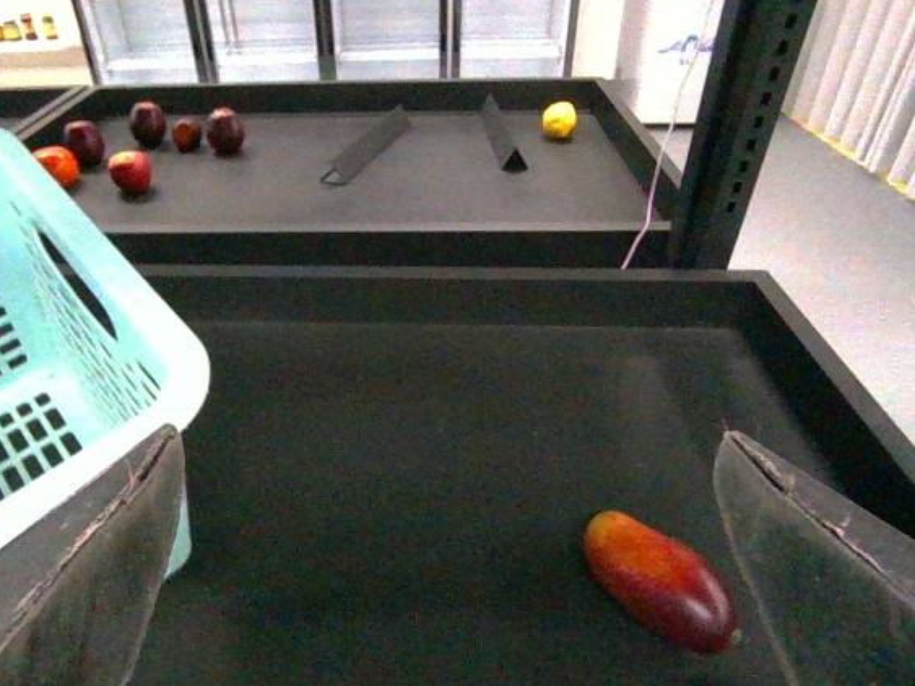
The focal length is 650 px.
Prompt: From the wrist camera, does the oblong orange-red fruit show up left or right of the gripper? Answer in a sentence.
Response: Pretty sure it's right.

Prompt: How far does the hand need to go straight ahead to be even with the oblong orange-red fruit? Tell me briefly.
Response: Around 23.3 centimeters to go.

